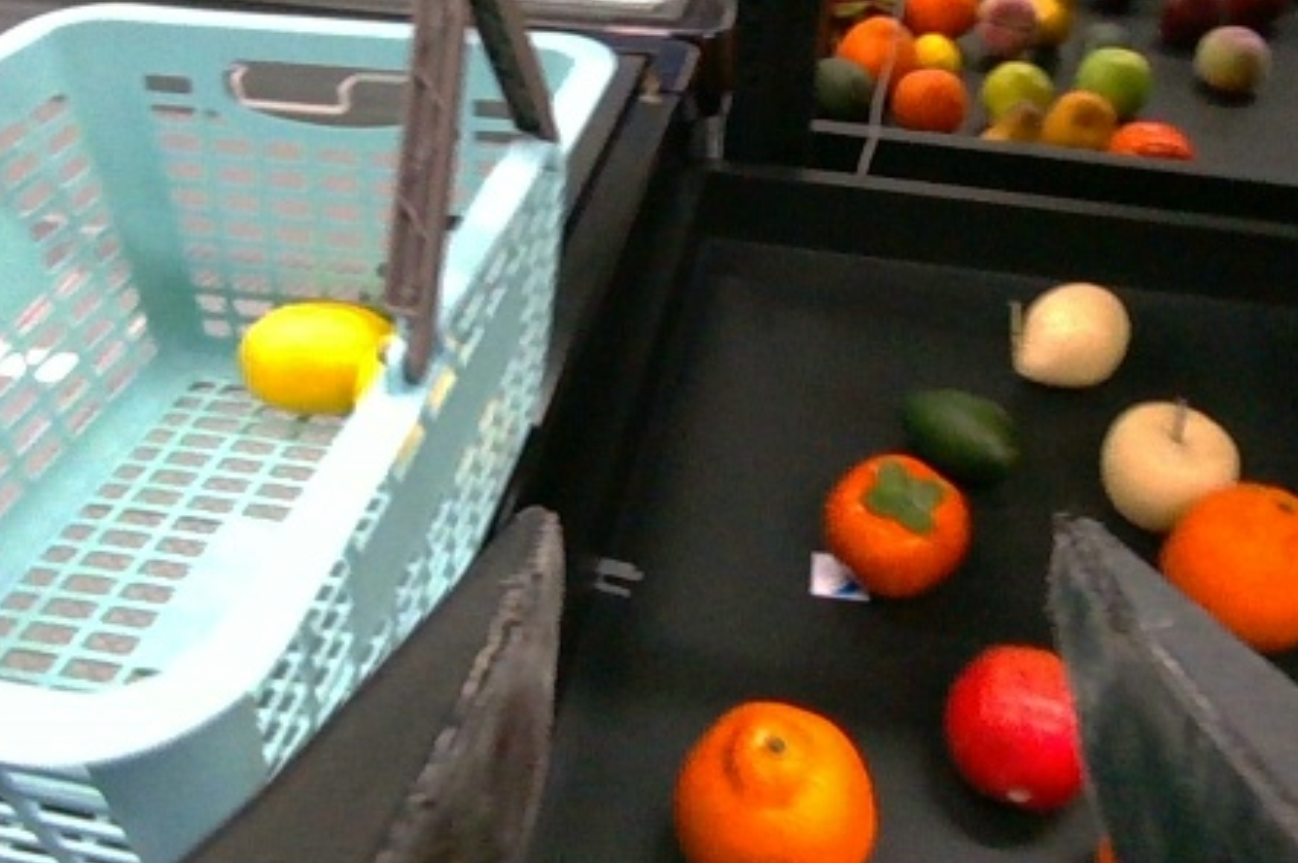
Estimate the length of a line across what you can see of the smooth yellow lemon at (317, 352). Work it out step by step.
Physical size ≈ 5.6 cm
Opposite edges: (317, 301), (317, 415)
Apparent size = 415 - 301 = 114 px
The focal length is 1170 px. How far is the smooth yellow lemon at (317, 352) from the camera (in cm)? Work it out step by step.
Distance from the camera = focal length * physical size / apparent size = 1170 * 5.6 / 114 = 57.5 cm
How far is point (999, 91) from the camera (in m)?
1.233
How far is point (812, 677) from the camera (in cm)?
65.2
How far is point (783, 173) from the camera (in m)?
1.023
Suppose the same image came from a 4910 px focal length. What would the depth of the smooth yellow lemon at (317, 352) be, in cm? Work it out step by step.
Distance from the camera = focal length * physical size / apparent size = 4910 * 5.6 / 114 = 241.2 cm
